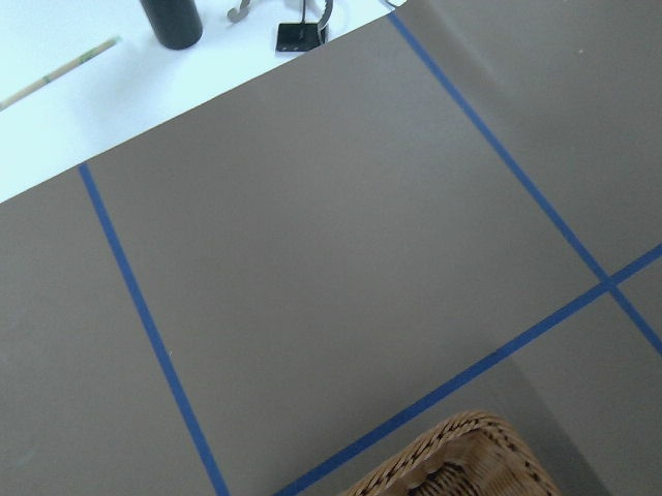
Distance, point [645, 159] to point [222, 26], in millimetres? Number only. 633
Let me check the distance from point [589, 463] to point [357, 402]. (Unit: millimetres) Number only. 208
How long would a straight line from point [595, 243] to point [125, 213] be, in millimetres? Number only. 504
Judge whether point [357, 402] lies more than 300 mm away from the camera. Yes or no? yes
From the camera's point of view, is point [589, 463] more than 600 mm away? Yes or no? no
